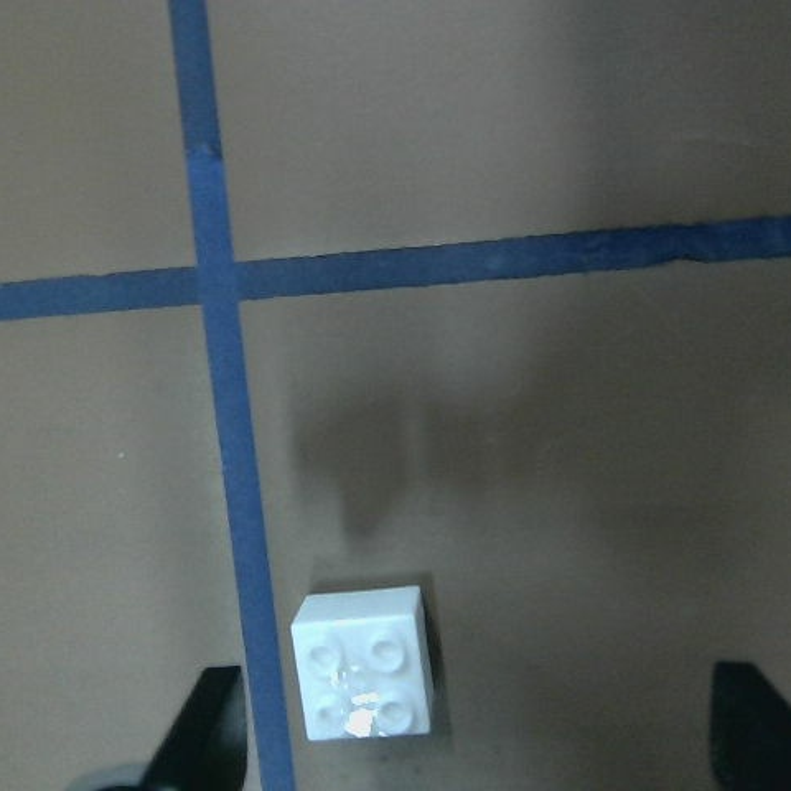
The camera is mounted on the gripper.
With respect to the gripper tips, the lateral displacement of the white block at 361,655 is 2.8 cm left.
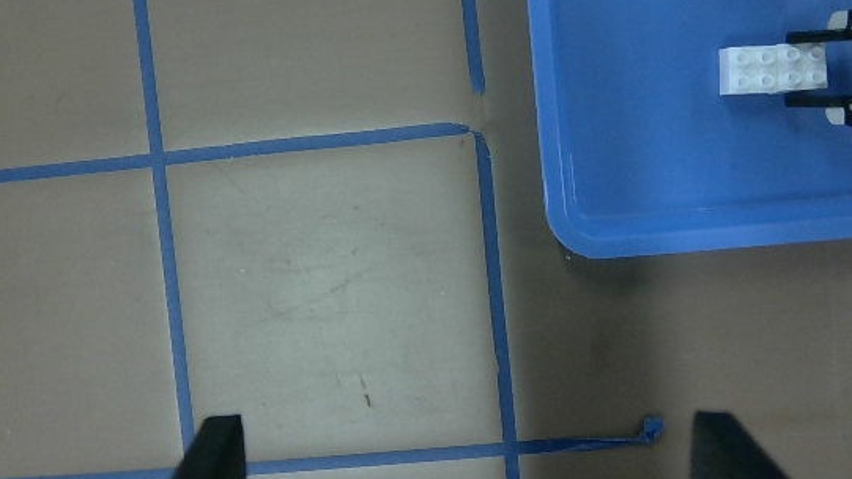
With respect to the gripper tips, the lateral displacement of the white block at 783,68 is 23.5 cm right.
